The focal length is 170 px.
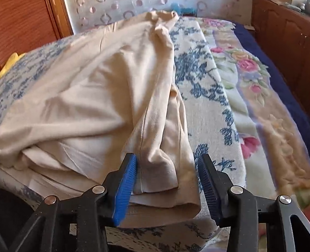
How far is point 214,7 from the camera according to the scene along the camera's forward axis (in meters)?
1.566

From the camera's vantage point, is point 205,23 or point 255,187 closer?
point 255,187

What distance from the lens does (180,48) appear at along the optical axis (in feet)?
0.865

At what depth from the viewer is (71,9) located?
1.742 meters

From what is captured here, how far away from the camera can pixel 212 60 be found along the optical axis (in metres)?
0.233

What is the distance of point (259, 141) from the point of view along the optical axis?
0.431 metres

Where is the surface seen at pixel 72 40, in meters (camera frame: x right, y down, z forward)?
(-0.247, -0.244, 0.405)

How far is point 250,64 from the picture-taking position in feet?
2.227

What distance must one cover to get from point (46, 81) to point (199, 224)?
0.273 m

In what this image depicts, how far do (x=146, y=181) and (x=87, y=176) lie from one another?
52 millimetres

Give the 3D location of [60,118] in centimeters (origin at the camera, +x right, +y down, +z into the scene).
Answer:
(-9.8, -0.6, 15.5)

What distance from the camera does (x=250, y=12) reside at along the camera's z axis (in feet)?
4.940

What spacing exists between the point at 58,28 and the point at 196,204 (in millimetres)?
1655

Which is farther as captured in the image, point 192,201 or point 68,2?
point 68,2

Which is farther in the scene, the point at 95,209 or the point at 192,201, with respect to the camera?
the point at 192,201

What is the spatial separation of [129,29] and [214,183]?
306mm

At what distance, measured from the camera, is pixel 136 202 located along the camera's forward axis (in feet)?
0.379
